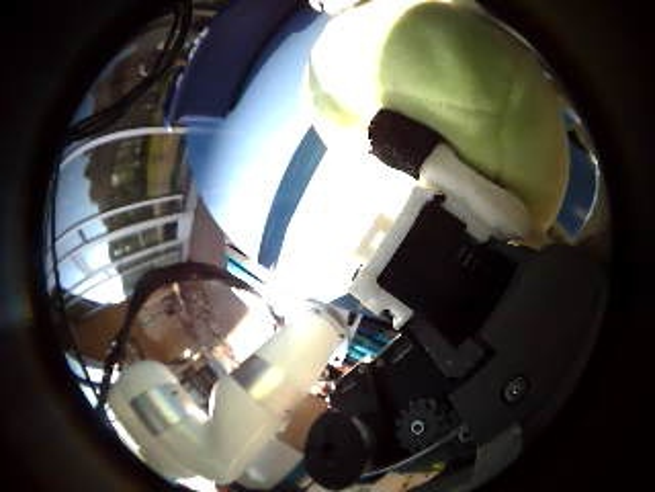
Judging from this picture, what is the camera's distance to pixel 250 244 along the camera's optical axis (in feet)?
0.768

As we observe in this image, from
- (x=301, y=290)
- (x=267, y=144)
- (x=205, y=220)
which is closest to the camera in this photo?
(x=267, y=144)

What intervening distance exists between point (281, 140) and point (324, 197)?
86 mm

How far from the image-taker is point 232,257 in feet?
1.204

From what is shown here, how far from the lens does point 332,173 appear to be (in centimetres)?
13.7

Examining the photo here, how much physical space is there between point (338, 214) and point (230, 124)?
0.237m

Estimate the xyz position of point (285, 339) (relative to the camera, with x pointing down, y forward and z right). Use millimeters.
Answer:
(134, 190, -57)

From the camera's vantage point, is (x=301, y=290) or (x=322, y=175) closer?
(x=322, y=175)

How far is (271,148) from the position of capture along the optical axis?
16.2cm

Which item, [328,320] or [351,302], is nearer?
[351,302]

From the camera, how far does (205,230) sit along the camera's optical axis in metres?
2.048

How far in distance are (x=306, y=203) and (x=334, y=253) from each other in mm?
59

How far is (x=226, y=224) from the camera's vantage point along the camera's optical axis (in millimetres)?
260

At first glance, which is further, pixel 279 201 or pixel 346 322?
pixel 346 322

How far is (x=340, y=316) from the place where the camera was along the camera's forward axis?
8.98 inches

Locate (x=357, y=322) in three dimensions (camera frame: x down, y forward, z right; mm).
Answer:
(122, 217, 45)

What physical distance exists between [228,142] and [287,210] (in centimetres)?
17.0

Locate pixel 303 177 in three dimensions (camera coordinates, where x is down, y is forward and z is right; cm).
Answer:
(-6.6, 15.3, -2.4)

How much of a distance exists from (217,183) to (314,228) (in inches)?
8.73

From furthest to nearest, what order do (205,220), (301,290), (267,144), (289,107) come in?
(205,220) > (301,290) > (267,144) > (289,107)

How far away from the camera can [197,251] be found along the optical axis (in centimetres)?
255.8

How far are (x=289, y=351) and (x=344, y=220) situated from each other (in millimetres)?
178

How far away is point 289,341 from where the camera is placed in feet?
0.616
